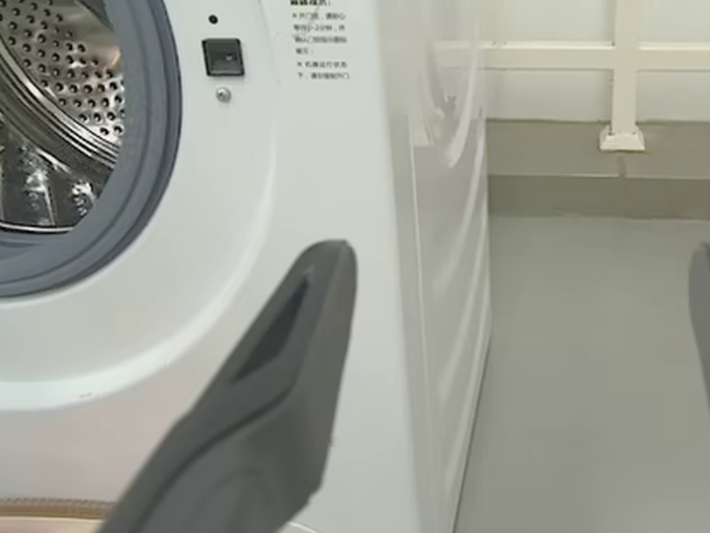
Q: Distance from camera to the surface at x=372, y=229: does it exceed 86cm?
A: no
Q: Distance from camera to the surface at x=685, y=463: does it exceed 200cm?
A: no
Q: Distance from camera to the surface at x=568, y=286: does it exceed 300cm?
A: no
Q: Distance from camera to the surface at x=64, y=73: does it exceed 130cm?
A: no
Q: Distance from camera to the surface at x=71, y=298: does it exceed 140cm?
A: no
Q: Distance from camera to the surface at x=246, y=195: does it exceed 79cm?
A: no
